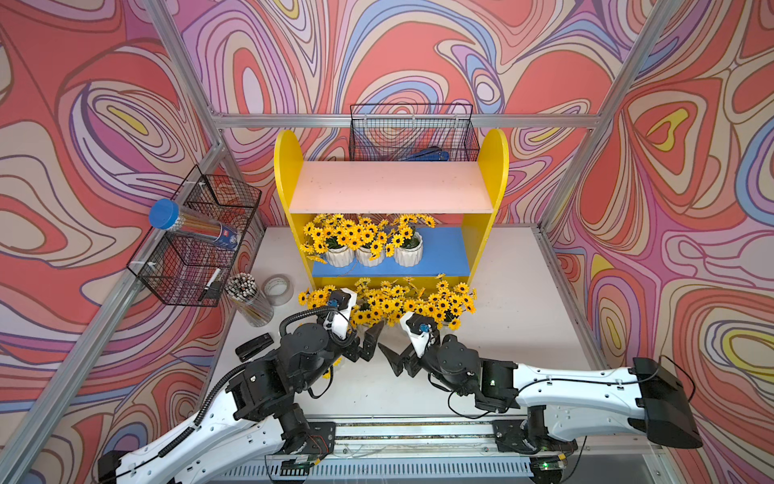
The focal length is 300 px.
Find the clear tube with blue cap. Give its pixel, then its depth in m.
(228, 236), 0.770 m
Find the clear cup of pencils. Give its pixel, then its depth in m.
(241, 288), 0.815 m
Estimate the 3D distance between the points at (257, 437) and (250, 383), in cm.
21.4
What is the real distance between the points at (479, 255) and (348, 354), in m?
0.458
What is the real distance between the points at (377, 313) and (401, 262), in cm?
17.4
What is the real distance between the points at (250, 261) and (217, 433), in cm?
81.8
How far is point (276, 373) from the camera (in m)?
0.494
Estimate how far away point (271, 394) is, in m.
0.459
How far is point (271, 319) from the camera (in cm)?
96.0
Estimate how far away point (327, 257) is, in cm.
90.1
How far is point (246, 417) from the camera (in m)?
0.442
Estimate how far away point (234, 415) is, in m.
0.446
